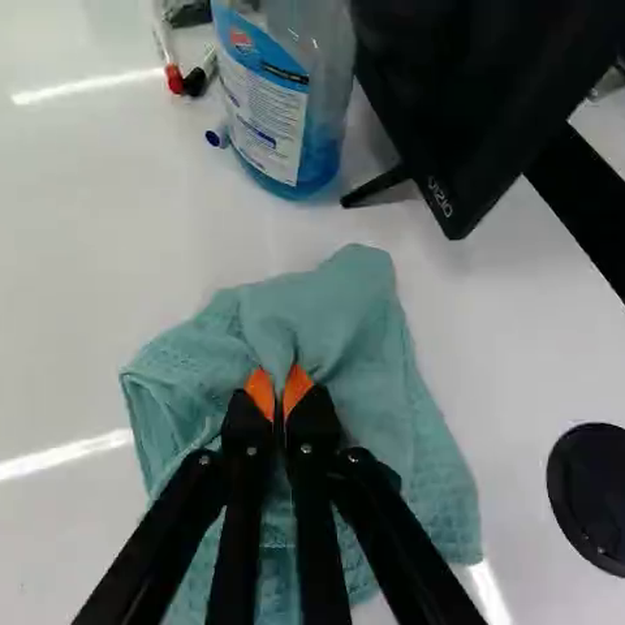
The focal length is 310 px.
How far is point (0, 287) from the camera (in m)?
0.239
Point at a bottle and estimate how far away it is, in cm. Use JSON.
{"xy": [285, 51], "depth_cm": 17.4}
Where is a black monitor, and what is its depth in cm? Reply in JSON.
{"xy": [470, 83], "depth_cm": 16.5}
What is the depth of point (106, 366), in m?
0.215
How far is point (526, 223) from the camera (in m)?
0.264
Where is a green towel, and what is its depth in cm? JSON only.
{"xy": [332, 318], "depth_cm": 18.0}
